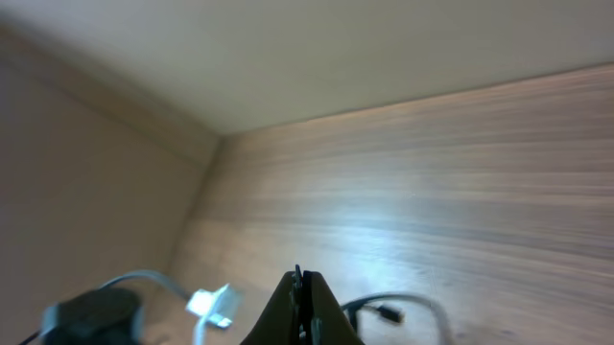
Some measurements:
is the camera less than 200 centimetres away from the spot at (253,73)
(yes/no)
yes
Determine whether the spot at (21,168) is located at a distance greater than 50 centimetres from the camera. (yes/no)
yes
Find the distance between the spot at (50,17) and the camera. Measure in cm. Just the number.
65.5
